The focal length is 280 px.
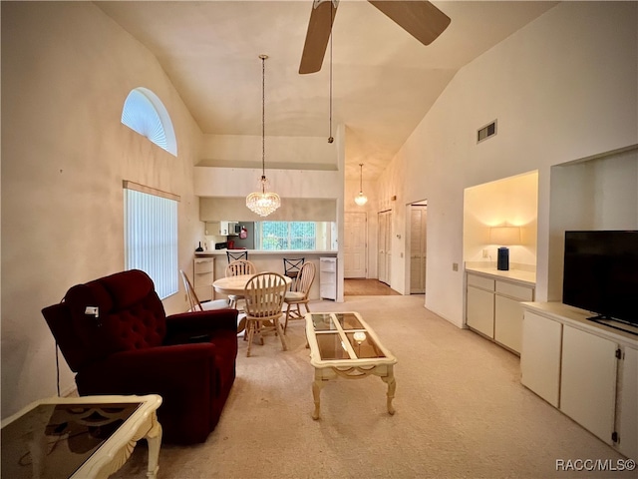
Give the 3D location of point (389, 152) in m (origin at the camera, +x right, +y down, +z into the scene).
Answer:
(1.66, -2.06, 6.61)

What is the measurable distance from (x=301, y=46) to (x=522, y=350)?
4.14 m

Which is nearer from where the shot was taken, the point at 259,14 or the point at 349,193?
the point at 259,14

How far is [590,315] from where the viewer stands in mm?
2145

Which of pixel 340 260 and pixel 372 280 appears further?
pixel 372 280

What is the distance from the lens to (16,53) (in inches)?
72.9

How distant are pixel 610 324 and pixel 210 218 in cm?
603

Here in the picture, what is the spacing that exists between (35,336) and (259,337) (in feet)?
6.85

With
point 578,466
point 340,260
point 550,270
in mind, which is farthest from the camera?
point 340,260

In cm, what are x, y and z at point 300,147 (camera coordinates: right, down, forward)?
(-41, -204, 621)

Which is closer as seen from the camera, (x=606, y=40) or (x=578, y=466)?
(x=578, y=466)

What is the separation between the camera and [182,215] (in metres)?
4.87

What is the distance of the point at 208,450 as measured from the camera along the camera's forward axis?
174 centimetres

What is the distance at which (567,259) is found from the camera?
7.55 ft

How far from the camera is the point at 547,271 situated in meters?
2.68

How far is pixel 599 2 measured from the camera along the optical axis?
2219 mm

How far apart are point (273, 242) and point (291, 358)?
15.5 feet

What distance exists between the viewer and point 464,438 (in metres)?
1.86

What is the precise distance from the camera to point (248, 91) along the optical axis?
15.2 feet

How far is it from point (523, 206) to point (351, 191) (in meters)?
5.12

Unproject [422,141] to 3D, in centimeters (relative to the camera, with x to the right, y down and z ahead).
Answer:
(193, -184, 524)

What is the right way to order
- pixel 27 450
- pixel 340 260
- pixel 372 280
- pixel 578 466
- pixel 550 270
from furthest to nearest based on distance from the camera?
pixel 372 280 > pixel 340 260 > pixel 550 270 > pixel 578 466 > pixel 27 450

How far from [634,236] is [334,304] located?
4.14m
